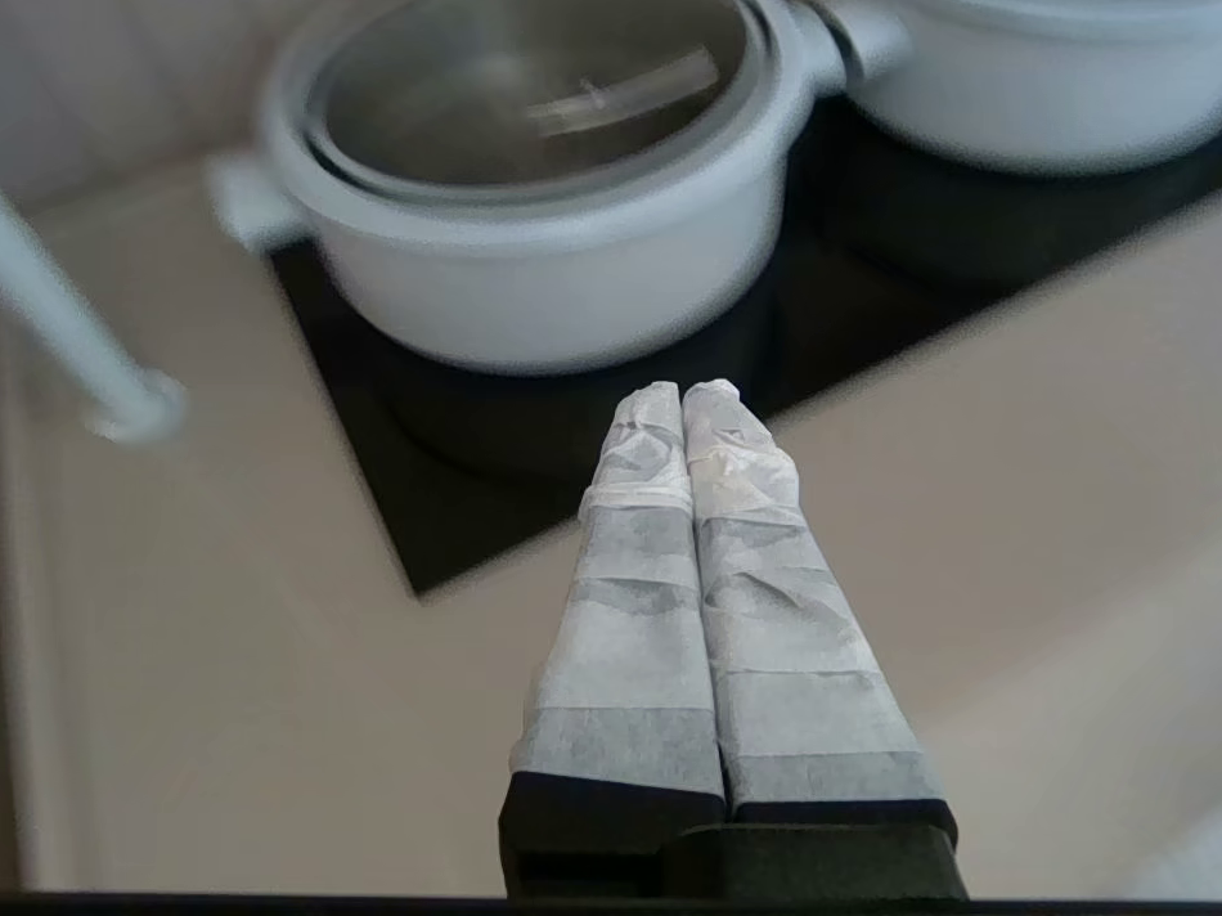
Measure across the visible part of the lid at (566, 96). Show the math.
True size ≈ 27.5 cm
Opposite edges: (311, 96), (749, 96)
Apparent size = 749 - 311 = 438 px
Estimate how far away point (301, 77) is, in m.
0.53
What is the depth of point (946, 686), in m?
0.40
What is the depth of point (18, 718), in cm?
39.6
